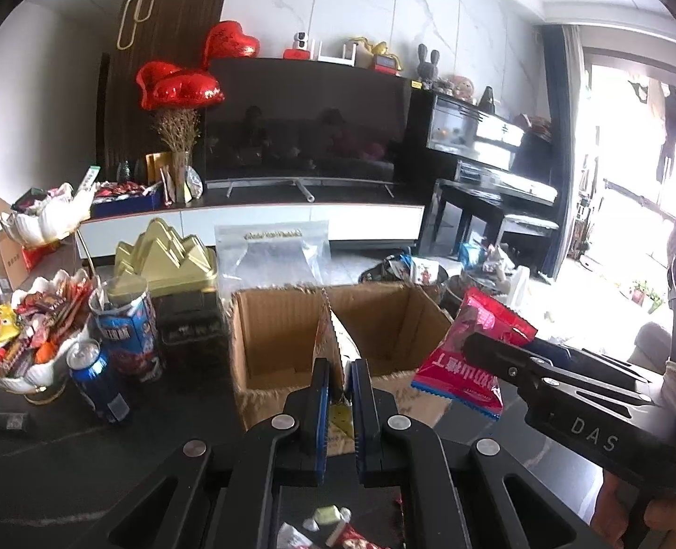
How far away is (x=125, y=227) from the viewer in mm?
1103

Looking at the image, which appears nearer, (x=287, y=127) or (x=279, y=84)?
(x=279, y=84)

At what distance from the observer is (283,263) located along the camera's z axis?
509 millimetres

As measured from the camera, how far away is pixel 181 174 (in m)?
1.254

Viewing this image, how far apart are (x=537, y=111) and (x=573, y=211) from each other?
3.322 ft

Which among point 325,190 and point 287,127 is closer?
point 287,127

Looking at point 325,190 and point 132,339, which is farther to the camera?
point 325,190

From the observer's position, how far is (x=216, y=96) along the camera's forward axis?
108.8 cm

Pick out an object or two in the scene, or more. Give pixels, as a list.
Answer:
- thin serrated-edged packet (337, 351)

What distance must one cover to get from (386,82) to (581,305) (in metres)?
2.142

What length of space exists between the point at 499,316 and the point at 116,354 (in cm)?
43.3

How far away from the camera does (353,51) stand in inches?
51.25

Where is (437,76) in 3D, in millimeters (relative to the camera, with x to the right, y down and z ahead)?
(668, -1362, 1539)

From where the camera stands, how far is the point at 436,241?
6.912 ft

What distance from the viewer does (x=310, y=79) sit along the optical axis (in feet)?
4.274

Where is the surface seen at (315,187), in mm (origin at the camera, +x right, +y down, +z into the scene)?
(-131, -497, 1600)

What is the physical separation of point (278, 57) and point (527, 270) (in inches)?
63.17

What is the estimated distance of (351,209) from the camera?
145.5 cm
